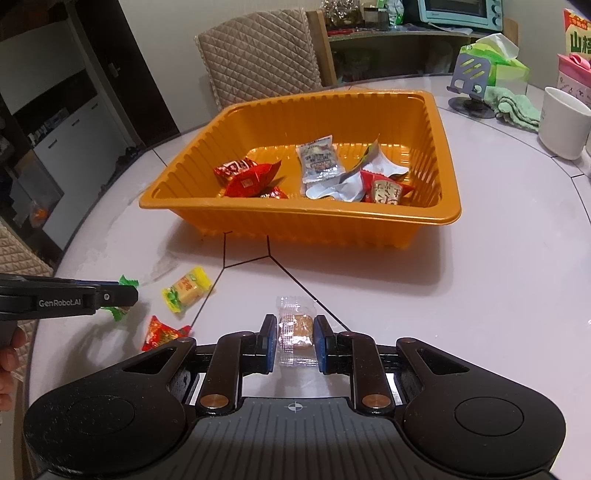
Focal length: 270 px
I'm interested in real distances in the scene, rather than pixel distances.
Straight-line distance, pixel (312, 81) to pixel (345, 129): 823 millimeters.
Judging by eye, pixel (407, 175) is 268 millimeters from the camera.
Seen from the camera, pixel (357, 47) lies at a depth of 1016 millimeters.
Seen from the camera, pixel (363, 274) lies at a depth of 215 millimeters.
